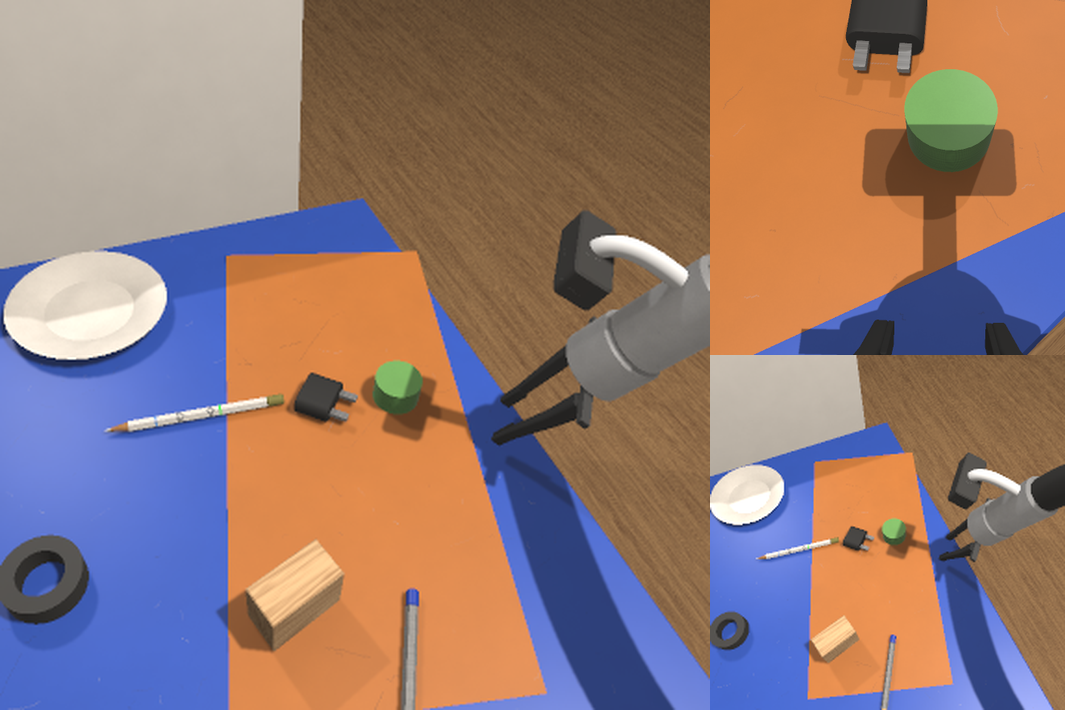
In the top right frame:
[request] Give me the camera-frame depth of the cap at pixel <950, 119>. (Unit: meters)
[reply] About 0.183 m.
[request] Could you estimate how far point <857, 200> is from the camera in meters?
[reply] I'd estimate 0.200 m.
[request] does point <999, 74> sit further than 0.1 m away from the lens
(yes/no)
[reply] Yes
